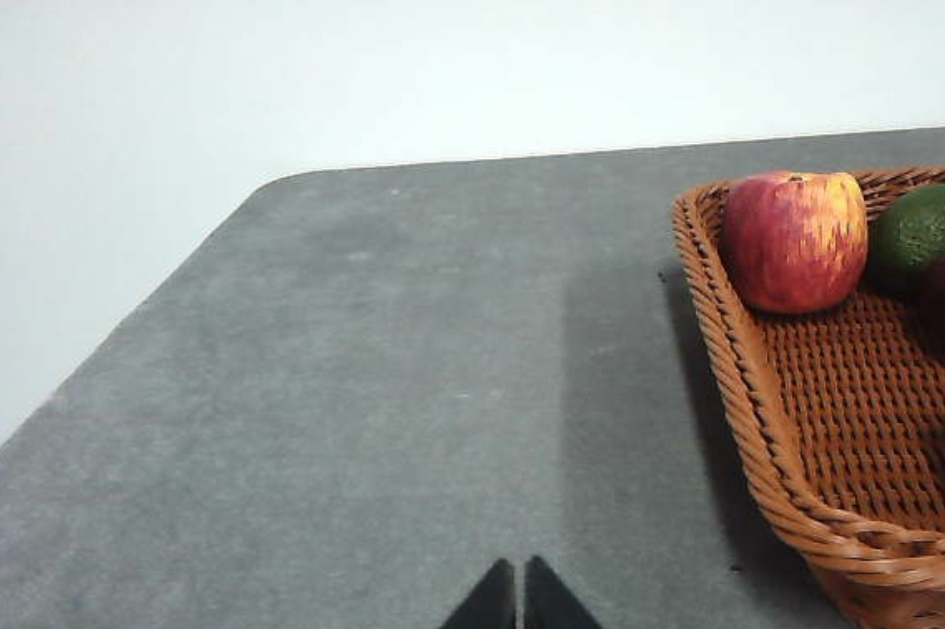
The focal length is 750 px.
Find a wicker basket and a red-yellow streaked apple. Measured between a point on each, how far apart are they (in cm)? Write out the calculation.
Wicker basket: pixel (834, 397), depth ≈ 33.3 cm
Red-yellow streaked apple: pixel (794, 224), depth ≈ 35.6 cm
Difference across the image ≈ 8.2 cm
Depth difference = 35.6 − 33.3 = 2.3 cm
Distance = √(difference across the image² + depth difference²) = √(8.2² + 2.3²) = 8.5 cm
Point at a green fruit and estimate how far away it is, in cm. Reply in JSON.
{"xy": [937, 214], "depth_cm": 37.0}
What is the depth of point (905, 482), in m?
0.29
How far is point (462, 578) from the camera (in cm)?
27.7
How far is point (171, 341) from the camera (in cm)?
45.0
